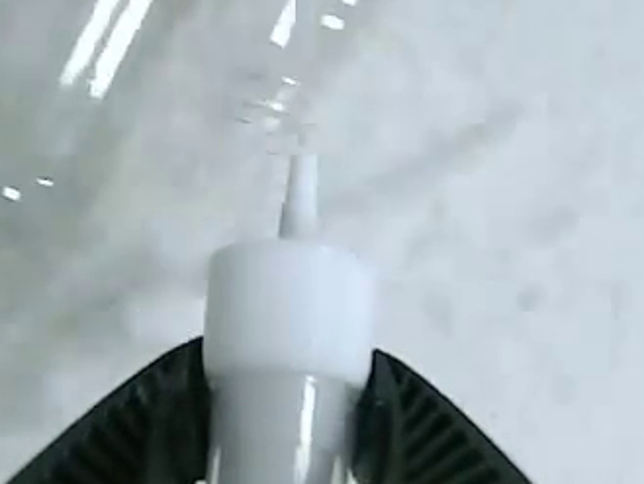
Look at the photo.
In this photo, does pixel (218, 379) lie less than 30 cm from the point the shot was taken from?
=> Yep
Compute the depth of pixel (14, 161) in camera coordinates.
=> 23.2 cm
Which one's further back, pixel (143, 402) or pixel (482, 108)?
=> Pixel (482, 108)
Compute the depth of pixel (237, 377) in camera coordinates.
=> 12.6 cm
